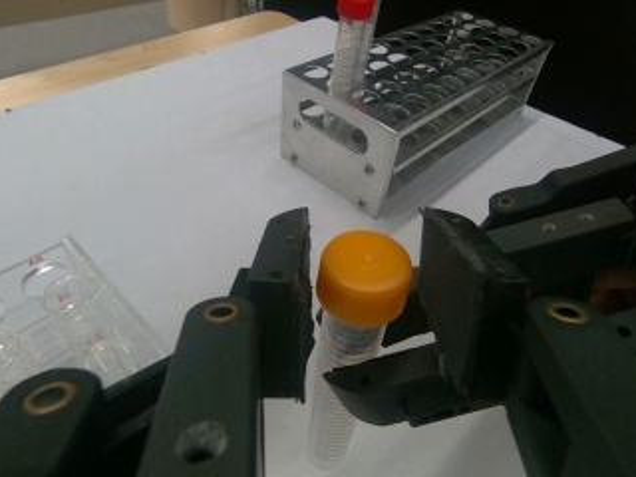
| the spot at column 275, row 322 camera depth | 7.7 cm. |
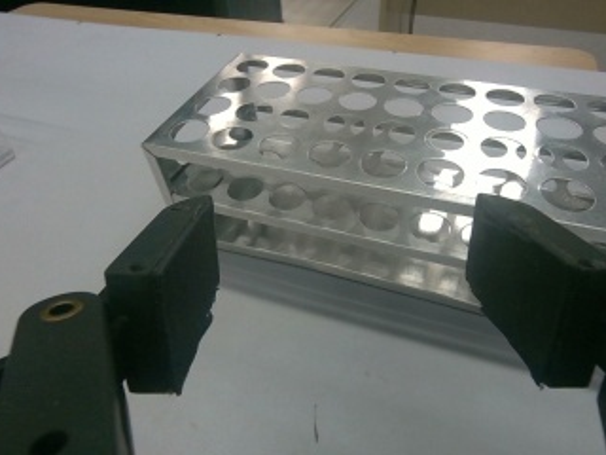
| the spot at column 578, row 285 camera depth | 6.8 cm. |
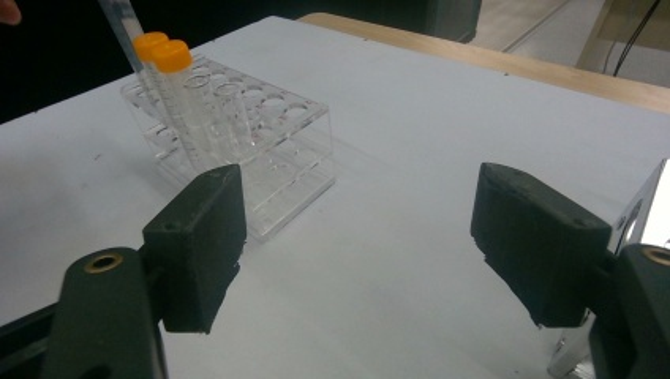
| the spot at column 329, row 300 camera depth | 20.8 cm. |
